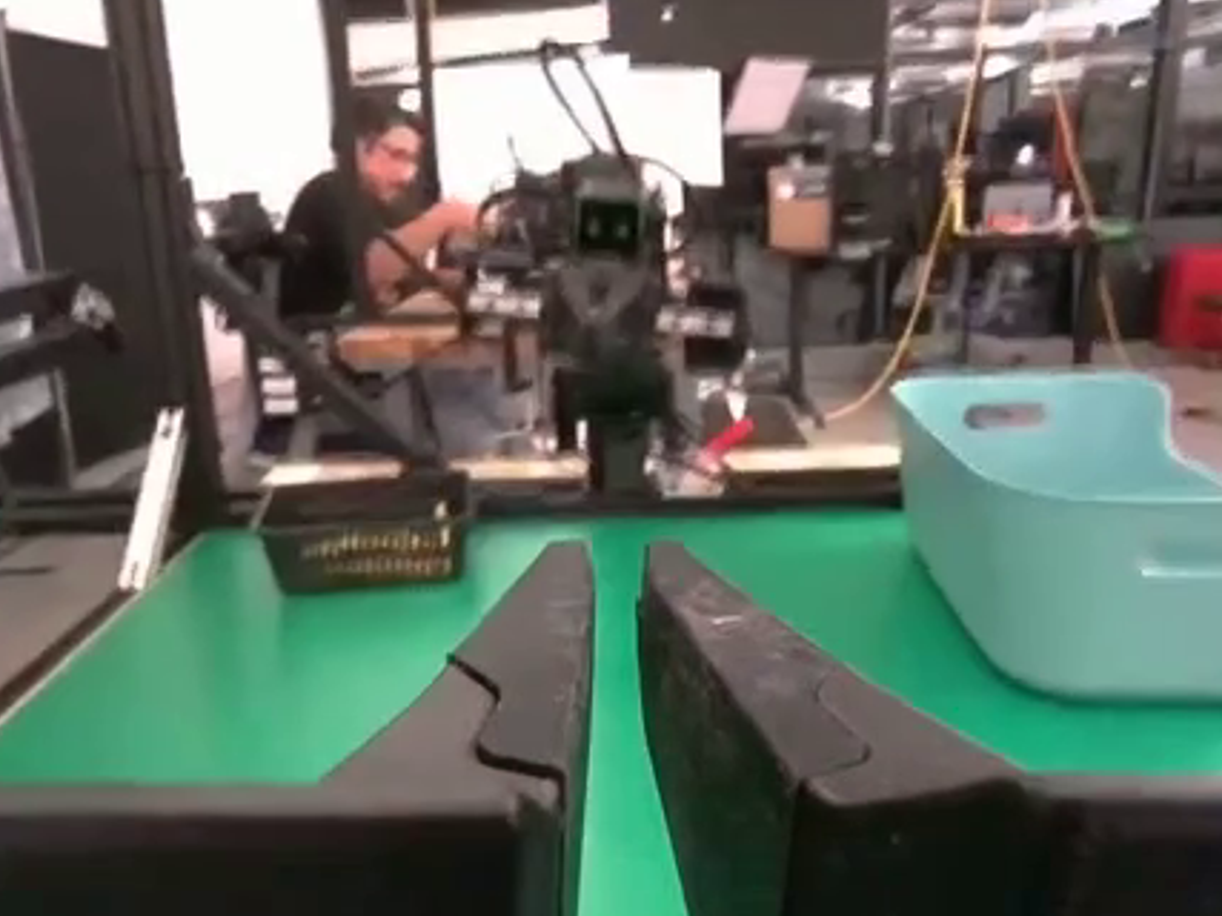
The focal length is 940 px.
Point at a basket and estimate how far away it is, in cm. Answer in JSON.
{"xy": [359, 533], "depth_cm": 65.8}
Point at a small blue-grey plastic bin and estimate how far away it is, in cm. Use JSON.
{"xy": [1140, 582], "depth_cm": 42.7}
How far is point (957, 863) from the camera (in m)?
0.044
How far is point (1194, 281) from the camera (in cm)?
408.7
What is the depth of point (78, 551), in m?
0.794
